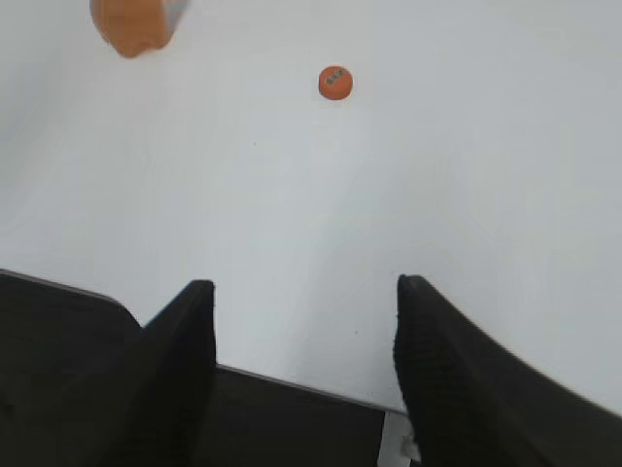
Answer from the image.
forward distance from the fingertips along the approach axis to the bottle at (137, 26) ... 13.0 inches
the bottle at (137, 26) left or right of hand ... Left
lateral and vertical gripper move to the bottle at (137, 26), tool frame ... Left: 5.3 inches; up: 2.0 inches
